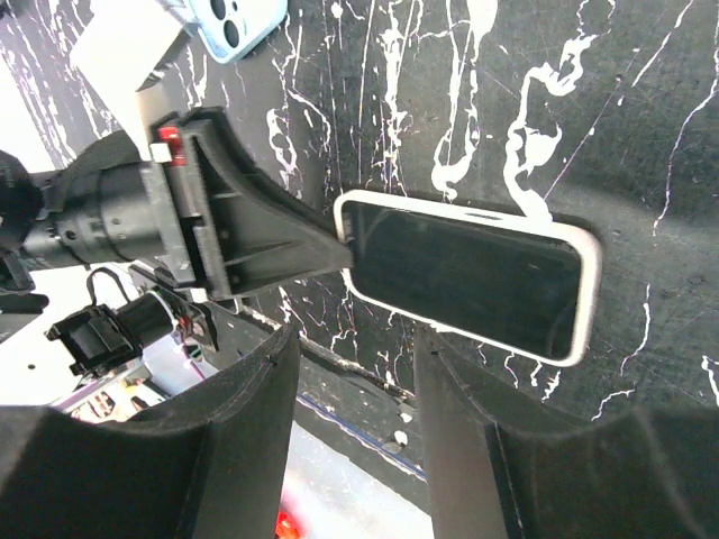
1. camera to point (692, 188) distance pls
No need to be exact. Say it as you would aloud.
sixteen centimetres
2. is point (51, 49) closer than 27 centimetres to the camera
no
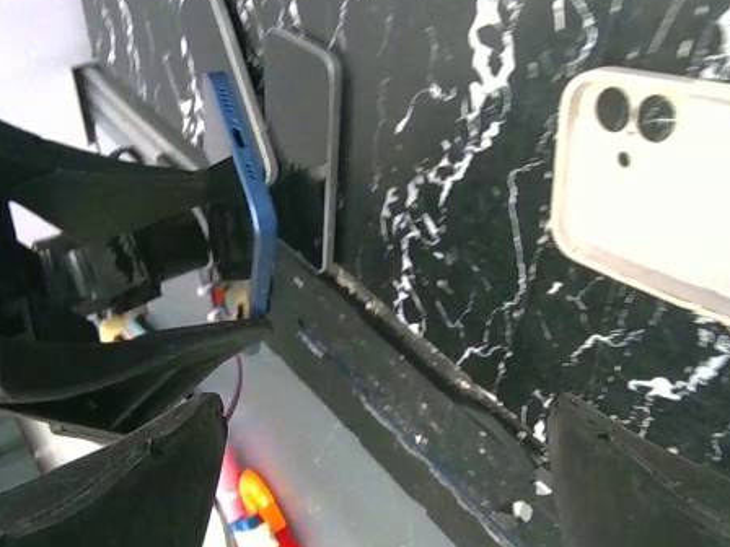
3. camera to point (230, 46) distance pls
No need to be exact. Say it as you would aloud.
forty-three centimetres
4. is point (48, 409) closer than 48 centimetres to the camera
yes
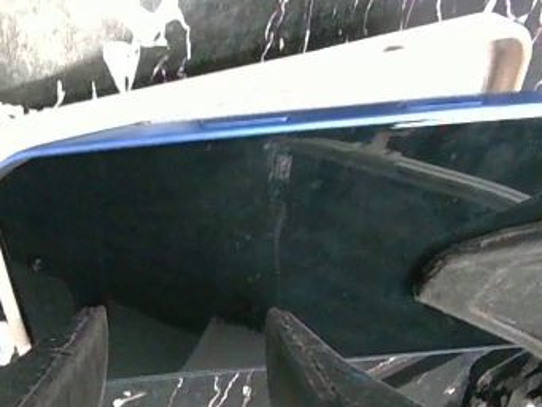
5. camera to point (75, 387) distance pls
No need to be exact. Say it as you would aloud.
eleven centimetres
6. is point (533, 385) closer than 30 centimetres to the camera
no
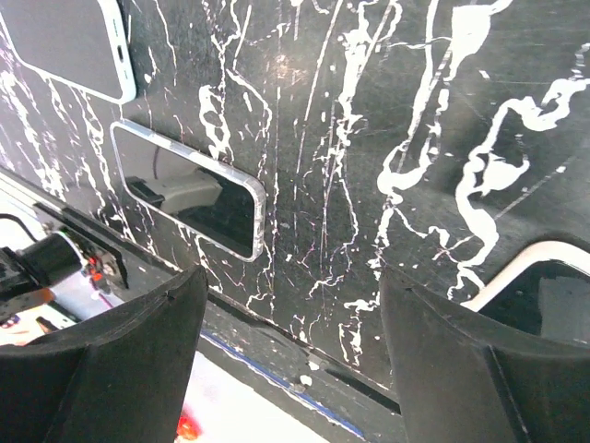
7. camera to point (369, 22) distance pls
No need to be exact. Say it as you would aloud.
sixteen centimetres
8. is point (159, 229) closer than 18 centimetres to the camera
no
